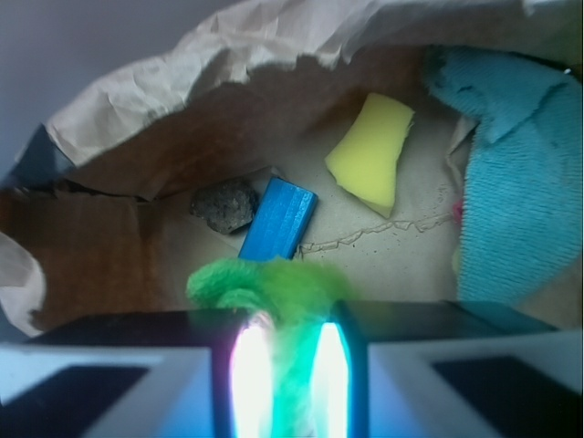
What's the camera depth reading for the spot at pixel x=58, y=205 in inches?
5.1 inches
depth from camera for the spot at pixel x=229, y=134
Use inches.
7.0 inches
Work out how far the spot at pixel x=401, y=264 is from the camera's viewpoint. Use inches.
6.9 inches
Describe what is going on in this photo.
A gripper at the bottom of the view is holding something fuzzy and green above a torn, crumpled paper bag. Inside the bag are a blue block, a dark grey rock-like lump, a yellow piece that looks like foam and a folded teal cloth. The gripper and the green item are blurry, while the things in the bag are clearer.
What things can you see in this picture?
Blue block, grey lump, yellow piece, teal cloth, fuzzy green item, paper bag, gripper
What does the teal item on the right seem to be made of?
Ribbed or textured fabric
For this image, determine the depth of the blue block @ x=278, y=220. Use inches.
6.8 inches
